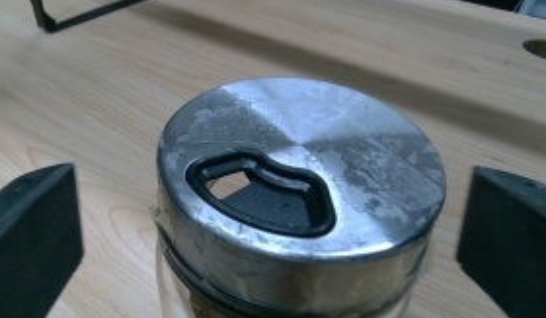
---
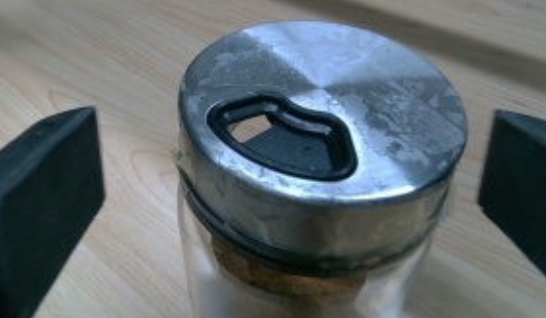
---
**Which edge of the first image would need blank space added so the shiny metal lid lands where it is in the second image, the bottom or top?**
Bottom.

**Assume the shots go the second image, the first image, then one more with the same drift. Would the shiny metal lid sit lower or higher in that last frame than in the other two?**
Lower.

